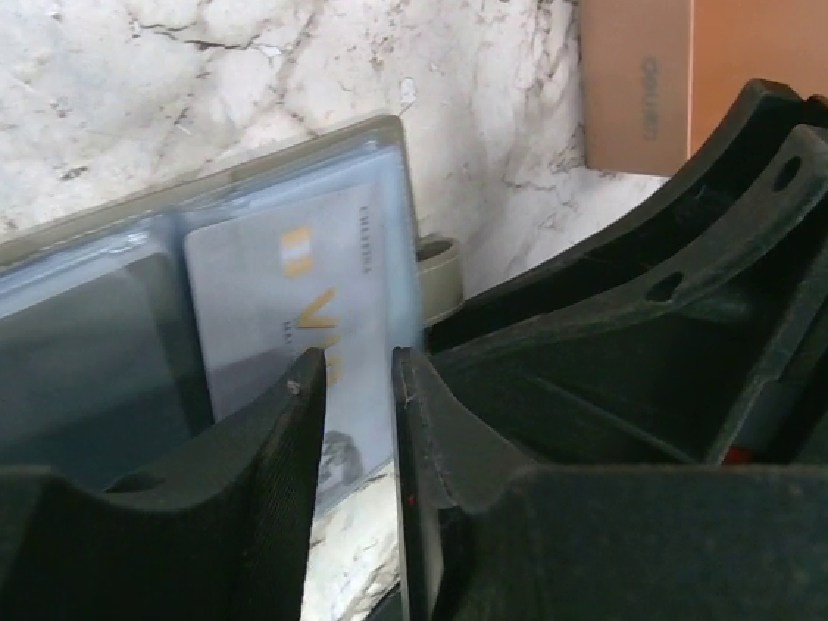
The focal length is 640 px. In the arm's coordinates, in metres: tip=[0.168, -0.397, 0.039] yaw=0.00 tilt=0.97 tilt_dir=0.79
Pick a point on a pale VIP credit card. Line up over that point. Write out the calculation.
Pale VIP credit card: pixel (286, 265)
Going straight down, the gripper lands at: (281, 333)
Error right in the image ≈ -0.008 m
Error up in the image ≈ 0.022 m
Image right, in the arm's axes = (cos(yaw), sin(yaw)) = (cos(0.00), sin(0.00)) = (1.000, 0.000)
Image up, in the arm's axes = (-sin(yaw), cos(yaw)) = (0.000, 1.000)
Move = error right × image right + error up × image up = -0.008 × (1.000, 0.000) + 0.022 × (0.000, 1.000) = (-0.008, 0.022) m
Goal = tip + move = (0.168, -0.397) + (-0.008, 0.022) = (0.160, -0.375) m
Distance to move = √((-0.008)² + 0.022²) = 0.023 m
Lined up to begin with (within 0.02 m)? 0.023 ≥ 0.02, so no
